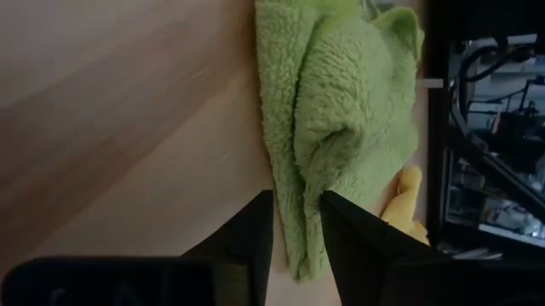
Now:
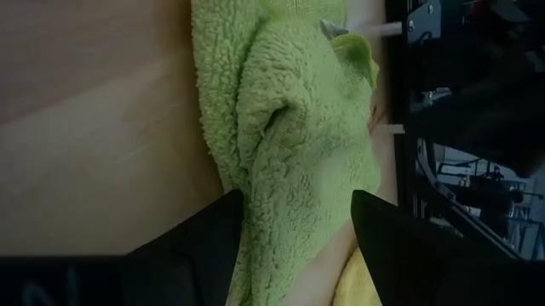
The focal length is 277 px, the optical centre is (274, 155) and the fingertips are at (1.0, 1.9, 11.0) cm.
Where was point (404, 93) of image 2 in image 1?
[444, 45]
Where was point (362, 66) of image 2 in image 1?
[407, 36]
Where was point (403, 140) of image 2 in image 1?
[439, 93]
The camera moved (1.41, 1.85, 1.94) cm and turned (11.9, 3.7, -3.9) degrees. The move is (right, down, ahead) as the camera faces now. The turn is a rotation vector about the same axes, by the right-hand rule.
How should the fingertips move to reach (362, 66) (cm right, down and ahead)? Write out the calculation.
Match in image 1: (407, 36)
Lens distortion: small
With the camera's turn undone = (407, 36) rotated by (-11.9, -3.7, 3.9) degrees = (384, 109)
Shift in y = 109 - 66 = 43 px
Pixels from centre = 109 - 155 = -46 px
Depth = (focal length × move down - pixels from centre × move ahead) / shift = (277 × 1.85 - (-46) × 1.94) / 43 = (512.45 - (-89.24)) / 43 = 601.69 / 43 = 14.0 cm
Right of the camera = (x - centre x) × depth / focal length = (362 - 274) × 14.0 / 277 = 4.4 cm
Down from the camera = (y - centre y) × depth / focal length = (66 - 155) × 14.0 / 277 = -4.5 cm
From the fingertips = (right, down, depth) - fingertips = (4.4, -4.5, 14.0) - (1.0, 1.9, 11.0) = (3.4, -6.4, 3.0) cm
If I closed now, would that point be between the fingertips? no
